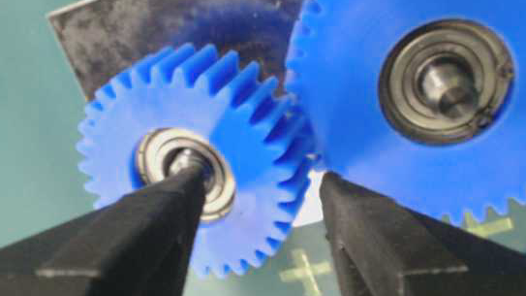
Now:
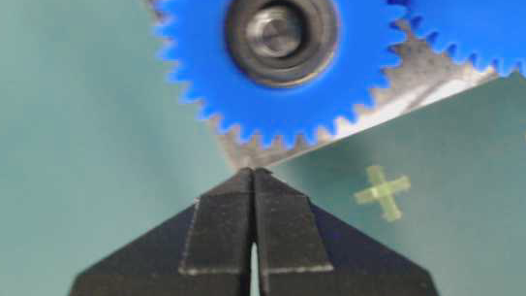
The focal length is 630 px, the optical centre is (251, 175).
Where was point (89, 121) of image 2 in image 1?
[21, 185]
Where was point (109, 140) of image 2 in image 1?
[41, 203]
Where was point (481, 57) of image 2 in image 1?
hidden
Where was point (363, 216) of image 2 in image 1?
[286, 293]
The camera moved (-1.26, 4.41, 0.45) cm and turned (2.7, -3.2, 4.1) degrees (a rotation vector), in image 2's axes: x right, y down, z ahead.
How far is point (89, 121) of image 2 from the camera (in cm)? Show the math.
Match in image 1: (21, 185)
Lens distortion: small
With the camera's turn undone = (21, 185) rotated by (-2.7, 3.2, -4.1) degrees = (62, 229)
Shift in y = 229 − 121 = 108 px
Pixels from centre = 229 − 175 = 54 px
Depth = (focal length × move down − pixels from centre × move ahead) / shift = (630 × 4.41 − 54 × 0.45) / 108 = (2778.3 − 24.3) / 108 = 2754 / 108 = 25.5 cm
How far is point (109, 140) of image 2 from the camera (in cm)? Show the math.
Match in image 1: (41, 203)
Lens distortion: small
With the camera's turn undone = (41, 203) rotated by (-2.7, 3.2, -4.1) degrees = (82, 246)
Shift in y = 246 − 140 = 106 px
Pixels from centre = 246 − 175 = 71 px
Depth = (focal length × move down − pixels from centre × move ahead) / shift = (630 × 4.41 − 71 × 0.45) / 106 = (2778.3 − 31.95) / 106 = 2746.35 / 106 = 25.9 cm
